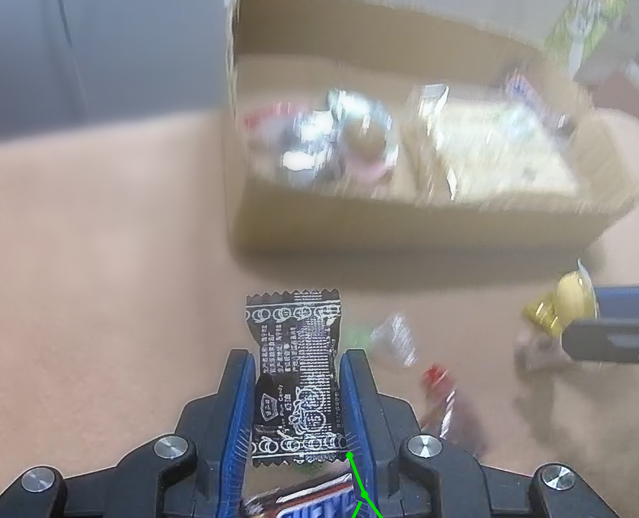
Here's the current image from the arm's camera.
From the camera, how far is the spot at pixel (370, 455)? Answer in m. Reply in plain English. Somewhere near 0.080 m.
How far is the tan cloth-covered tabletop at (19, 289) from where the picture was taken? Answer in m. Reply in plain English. Roughly 0.172 m from the viewpoint.
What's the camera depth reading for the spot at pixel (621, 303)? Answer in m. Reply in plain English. Looks like 0.174 m.
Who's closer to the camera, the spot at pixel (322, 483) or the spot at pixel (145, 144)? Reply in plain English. The nearer one is the spot at pixel (322, 483).
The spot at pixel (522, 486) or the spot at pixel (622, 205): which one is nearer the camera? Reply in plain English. The spot at pixel (522, 486) is closest.
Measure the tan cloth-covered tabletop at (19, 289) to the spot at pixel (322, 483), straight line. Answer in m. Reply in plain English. Around 0.160 m.
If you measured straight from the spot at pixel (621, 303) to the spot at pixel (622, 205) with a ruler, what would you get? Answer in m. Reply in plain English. That's roughly 0.080 m.
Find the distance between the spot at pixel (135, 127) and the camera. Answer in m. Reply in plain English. The spot at pixel (135, 127) sits about 0.235 m away.
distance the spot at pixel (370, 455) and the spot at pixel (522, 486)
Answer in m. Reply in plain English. Around 0.031 m.
